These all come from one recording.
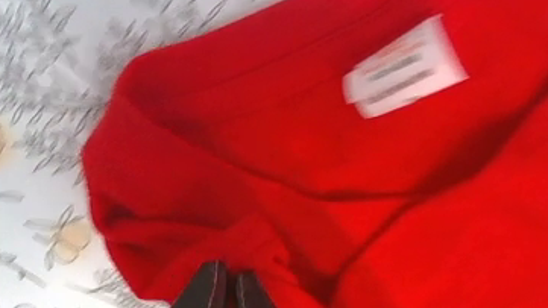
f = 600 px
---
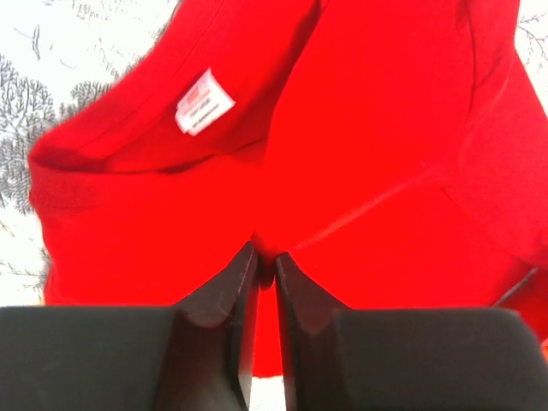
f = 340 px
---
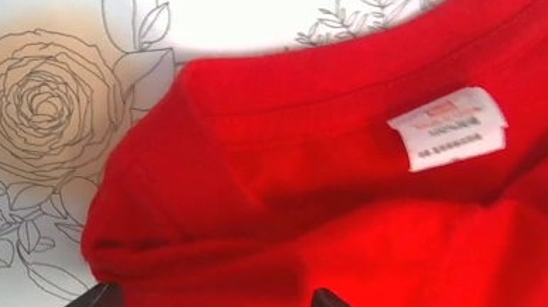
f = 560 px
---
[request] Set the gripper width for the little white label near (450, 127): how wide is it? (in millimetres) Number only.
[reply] 26
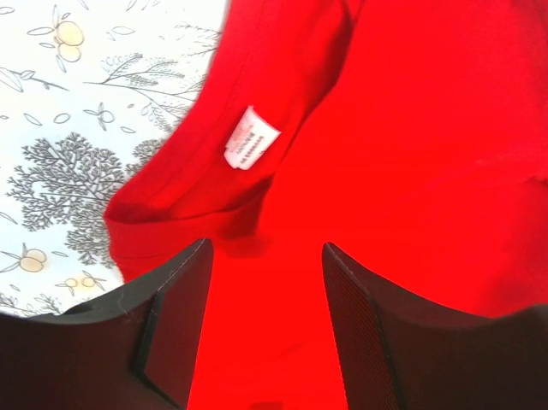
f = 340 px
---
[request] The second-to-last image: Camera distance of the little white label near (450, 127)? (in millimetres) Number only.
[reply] 150
